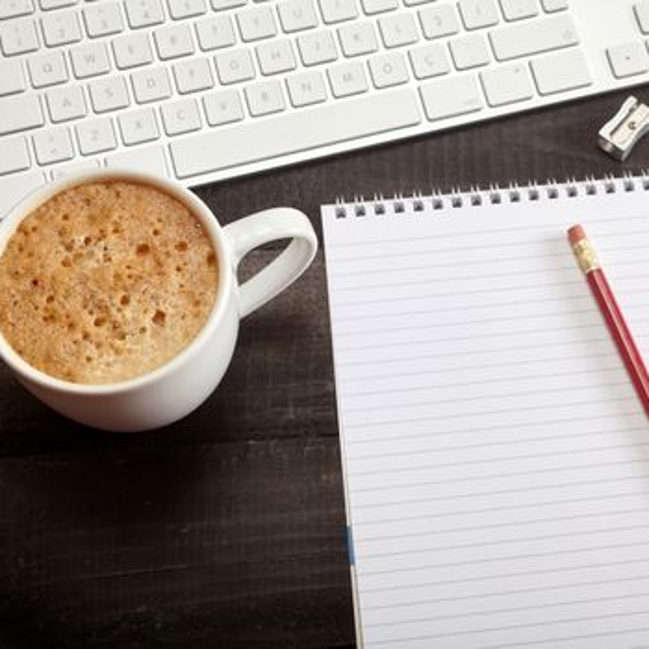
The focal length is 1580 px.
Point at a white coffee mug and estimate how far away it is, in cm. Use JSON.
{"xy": [210, 340], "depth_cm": 57.7}
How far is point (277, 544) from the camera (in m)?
0.631
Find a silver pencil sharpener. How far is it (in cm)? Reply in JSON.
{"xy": [625, 128], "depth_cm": 67.9}
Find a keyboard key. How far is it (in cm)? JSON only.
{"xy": [295, 132], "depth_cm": 66.6}
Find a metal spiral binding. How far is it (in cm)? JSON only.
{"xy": [501, 195], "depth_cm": 67.0}
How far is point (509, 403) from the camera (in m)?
0.641
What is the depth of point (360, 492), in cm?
63.0
